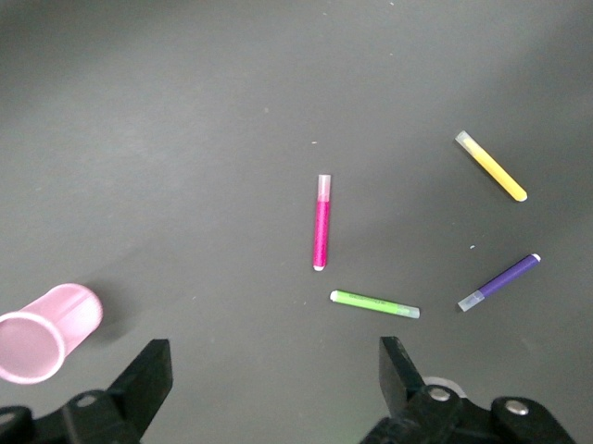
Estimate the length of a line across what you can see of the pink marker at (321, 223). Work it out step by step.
Physical size ≈ 13.3 cm
Endpoints: (319, 270), (324, 175)
Apparent size = √((324 − 319)² + (270 − 175)²) = 95 px
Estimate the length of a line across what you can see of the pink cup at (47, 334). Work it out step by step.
Physical size ≈ 8.3 cm
Endpoints: (30, 303), (62, 362)
Apparent size = √((62 − 30)² + (362 − 303)²) = 67 px
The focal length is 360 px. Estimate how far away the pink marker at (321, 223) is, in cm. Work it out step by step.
Depth = focal length × physical size ÷ apparent size = 360 × 13.3 ÷ 95 = 50.4 cm
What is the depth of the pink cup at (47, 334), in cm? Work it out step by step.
Depth = focal length × physical size ÷ apparent size = 360 × 8.3 ÷ 67 = 44.6 cm
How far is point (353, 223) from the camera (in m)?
0.502
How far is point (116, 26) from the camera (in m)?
0.435
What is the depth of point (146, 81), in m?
0.450
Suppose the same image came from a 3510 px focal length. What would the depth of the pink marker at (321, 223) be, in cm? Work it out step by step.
Depth = focal length × physical size ÷ apparent size = 3510 × 13.3 ÷ 95 = 491.4 cm
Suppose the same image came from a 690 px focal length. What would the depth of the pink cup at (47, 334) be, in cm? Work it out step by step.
Depth = focal length × physical size ÷ apparent size = 690 × 8.3 ÷ 67 = 85.5 cm
